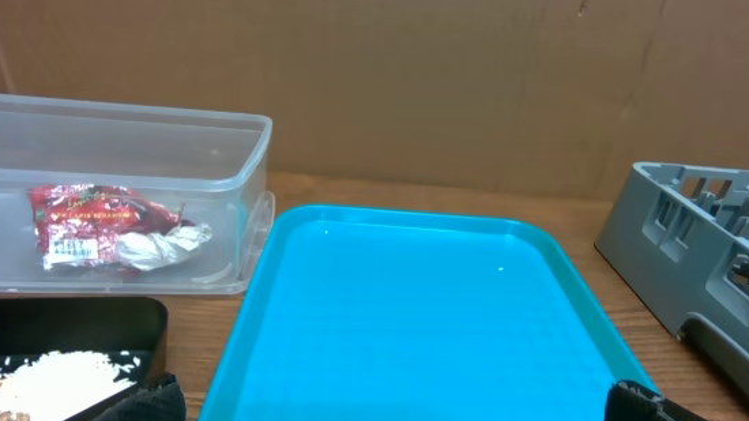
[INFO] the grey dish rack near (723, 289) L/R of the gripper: right
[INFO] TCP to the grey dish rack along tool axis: 23cm
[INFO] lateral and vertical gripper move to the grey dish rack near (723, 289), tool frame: right 26cm; down 12cm
